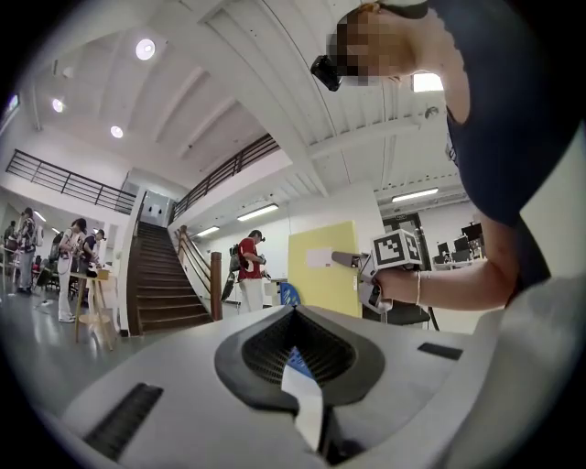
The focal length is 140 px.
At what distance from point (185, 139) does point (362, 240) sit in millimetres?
7534

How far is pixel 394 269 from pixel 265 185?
243.6 centimetres

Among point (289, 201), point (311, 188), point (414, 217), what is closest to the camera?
point (311, 188)

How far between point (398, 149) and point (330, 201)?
166.8cm

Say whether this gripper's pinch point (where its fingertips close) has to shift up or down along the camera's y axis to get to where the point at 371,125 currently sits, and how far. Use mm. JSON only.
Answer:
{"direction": "up", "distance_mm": 1588}

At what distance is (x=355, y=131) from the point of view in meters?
1.56

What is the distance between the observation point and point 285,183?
2.75 meters

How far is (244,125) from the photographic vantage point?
4317mm

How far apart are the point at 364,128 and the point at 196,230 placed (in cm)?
542.6

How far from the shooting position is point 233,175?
9.609 feet

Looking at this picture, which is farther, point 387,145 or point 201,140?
point 201,140

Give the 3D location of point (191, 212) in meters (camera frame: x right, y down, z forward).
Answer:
(-2.882, -0.663, 3.337)

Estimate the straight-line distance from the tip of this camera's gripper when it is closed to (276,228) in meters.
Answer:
3.40

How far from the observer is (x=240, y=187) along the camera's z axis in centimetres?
239.6

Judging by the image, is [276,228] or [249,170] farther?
[276,228]

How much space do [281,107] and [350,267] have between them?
6.120ft

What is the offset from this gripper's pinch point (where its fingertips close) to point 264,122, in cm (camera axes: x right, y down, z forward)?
(-33.6, -128.6, 112.4)

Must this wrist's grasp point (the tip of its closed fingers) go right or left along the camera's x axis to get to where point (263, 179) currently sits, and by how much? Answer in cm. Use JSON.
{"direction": "left", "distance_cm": 52.9}

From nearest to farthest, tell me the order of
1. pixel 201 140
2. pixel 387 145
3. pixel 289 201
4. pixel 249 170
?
pixel 387 145 → pixel 249 170 → pixel 289 201 → pixel 201 140

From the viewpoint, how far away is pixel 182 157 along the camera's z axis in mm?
5088

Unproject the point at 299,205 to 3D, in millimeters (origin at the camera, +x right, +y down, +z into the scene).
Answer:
(133, -723, 3277)

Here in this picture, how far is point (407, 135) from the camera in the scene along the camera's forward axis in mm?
1501

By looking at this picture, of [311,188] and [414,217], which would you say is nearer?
[311,188]

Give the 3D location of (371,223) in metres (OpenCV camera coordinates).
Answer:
(1.486, -0.243, 2.462)

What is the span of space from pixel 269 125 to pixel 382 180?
2668mm

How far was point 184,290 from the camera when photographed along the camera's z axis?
228.6 cm

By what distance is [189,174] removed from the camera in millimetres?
5567
